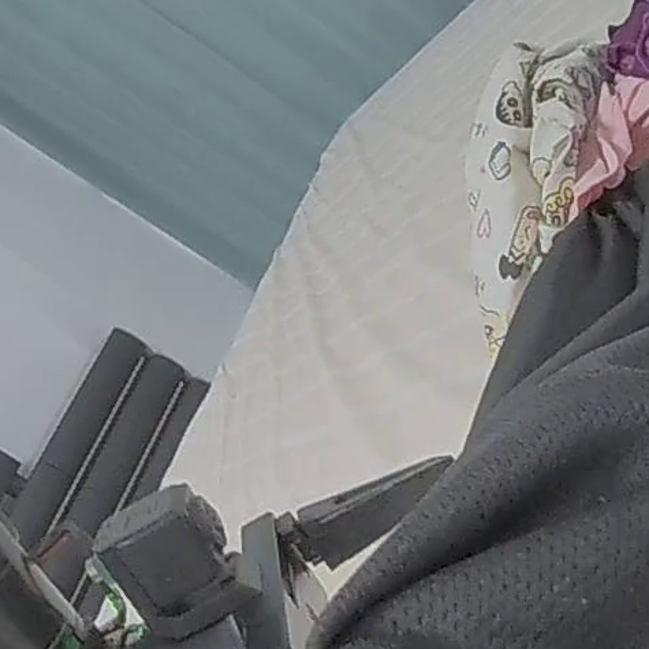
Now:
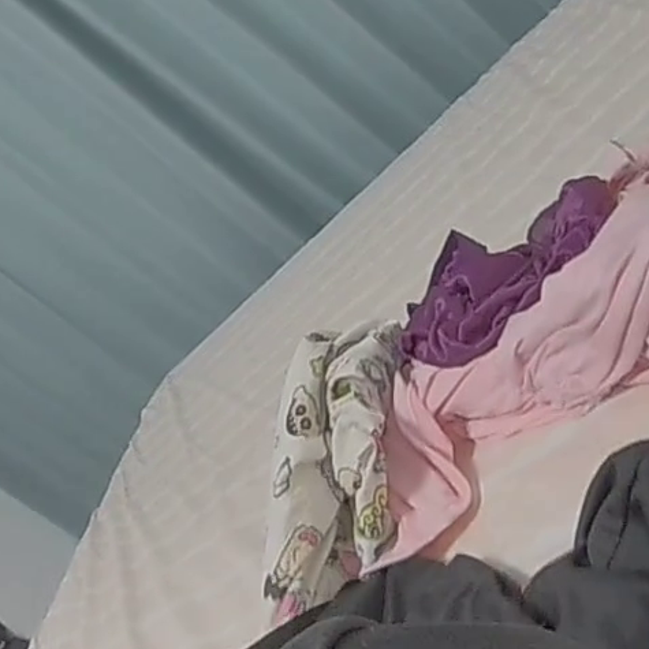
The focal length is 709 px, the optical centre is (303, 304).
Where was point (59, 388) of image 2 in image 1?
[235, 139]
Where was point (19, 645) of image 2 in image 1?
[199, 384]
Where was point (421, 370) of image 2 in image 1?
[625, 83]
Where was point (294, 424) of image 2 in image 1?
[506, 114]
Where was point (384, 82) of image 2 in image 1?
out of view
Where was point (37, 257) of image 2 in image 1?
[211, 8]
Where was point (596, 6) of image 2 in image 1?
out of view
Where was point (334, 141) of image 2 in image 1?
out of view
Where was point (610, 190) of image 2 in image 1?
out of view
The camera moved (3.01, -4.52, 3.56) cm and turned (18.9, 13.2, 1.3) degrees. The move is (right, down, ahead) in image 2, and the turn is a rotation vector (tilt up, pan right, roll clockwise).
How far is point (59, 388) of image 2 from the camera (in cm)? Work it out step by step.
Match in image 1: (235, 139)
Lens distortion: too large to triangulate
Depth ~ 225.8 cm
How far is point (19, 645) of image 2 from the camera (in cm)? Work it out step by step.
Match in image 1: (199, 384)
Lens distortion: too large to triangulate
Depth ~ 232.0 cm
